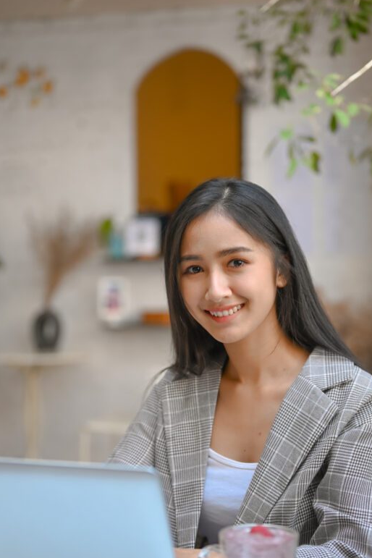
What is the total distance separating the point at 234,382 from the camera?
5.54 feet

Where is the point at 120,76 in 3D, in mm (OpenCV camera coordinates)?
(-402, -1246, 5706)

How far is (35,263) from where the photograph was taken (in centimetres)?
590

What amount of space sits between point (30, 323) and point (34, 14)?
1.94m

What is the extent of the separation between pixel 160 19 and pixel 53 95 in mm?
829

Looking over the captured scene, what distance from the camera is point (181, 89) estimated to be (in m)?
5.58

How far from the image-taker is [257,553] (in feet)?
3.01

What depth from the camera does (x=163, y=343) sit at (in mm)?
5534

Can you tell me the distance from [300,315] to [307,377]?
0.46 feet

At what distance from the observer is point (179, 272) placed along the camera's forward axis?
1.58 m

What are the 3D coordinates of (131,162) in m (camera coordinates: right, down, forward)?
(-0.33, -0.71, 5.68)

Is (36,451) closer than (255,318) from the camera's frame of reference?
No

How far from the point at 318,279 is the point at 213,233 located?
3837mm

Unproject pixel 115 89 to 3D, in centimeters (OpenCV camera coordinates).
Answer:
(-43, -117, 571)

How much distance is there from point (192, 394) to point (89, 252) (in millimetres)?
4110

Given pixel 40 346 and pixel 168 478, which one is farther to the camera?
pixel 40 346

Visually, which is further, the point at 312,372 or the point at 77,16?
the point at 77,16

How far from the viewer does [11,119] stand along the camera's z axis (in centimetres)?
595

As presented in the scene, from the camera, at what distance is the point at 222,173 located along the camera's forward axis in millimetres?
5494

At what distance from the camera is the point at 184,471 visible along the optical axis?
62.5 inches

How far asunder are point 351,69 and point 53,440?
292 cm
